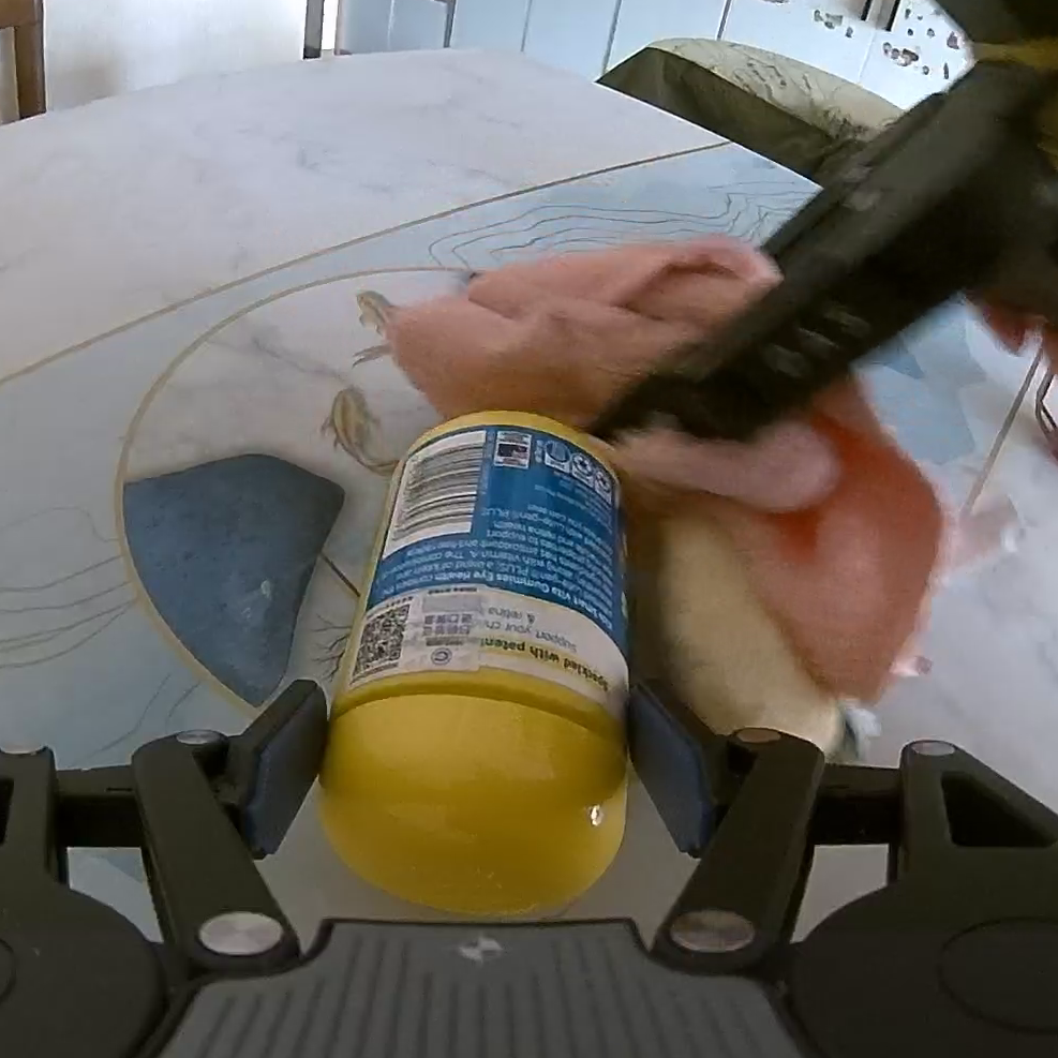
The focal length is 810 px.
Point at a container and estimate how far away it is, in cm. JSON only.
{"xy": [497, 585], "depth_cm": 14.6}
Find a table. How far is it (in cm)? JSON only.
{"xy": [229, 575], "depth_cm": 22.9}
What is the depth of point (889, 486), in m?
0.166
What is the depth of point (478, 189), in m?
0.437
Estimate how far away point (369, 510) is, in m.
0.254
